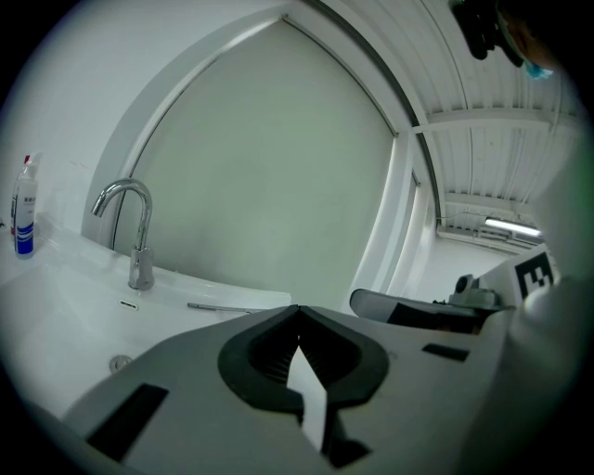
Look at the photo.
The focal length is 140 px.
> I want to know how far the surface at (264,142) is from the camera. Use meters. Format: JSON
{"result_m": 0.595}
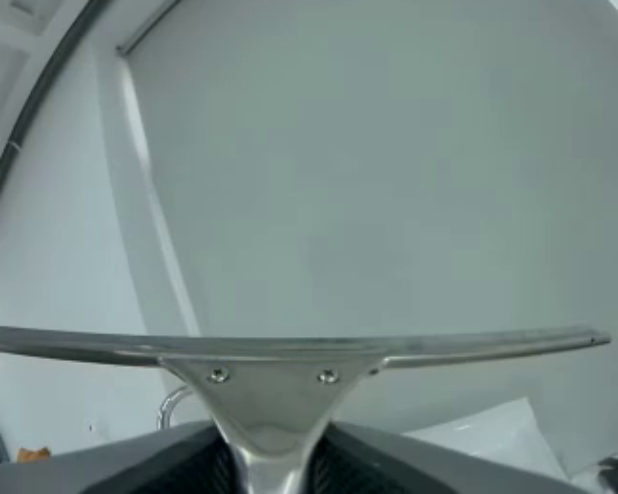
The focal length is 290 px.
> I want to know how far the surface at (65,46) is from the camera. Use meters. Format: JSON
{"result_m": 1.103}
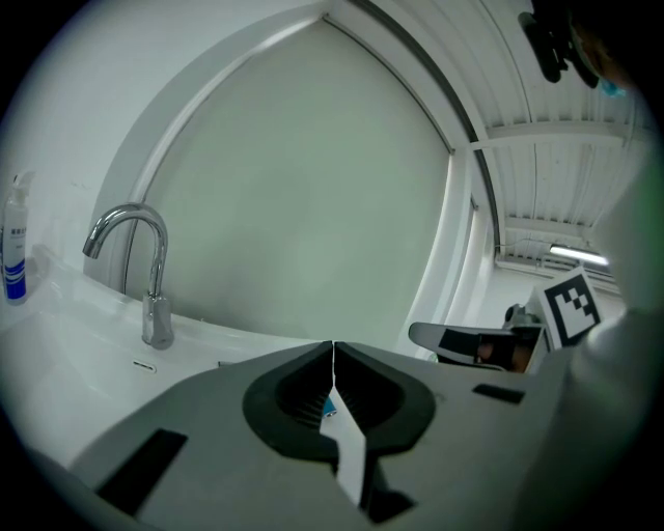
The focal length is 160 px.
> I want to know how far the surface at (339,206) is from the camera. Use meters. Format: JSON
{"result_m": 0.665}
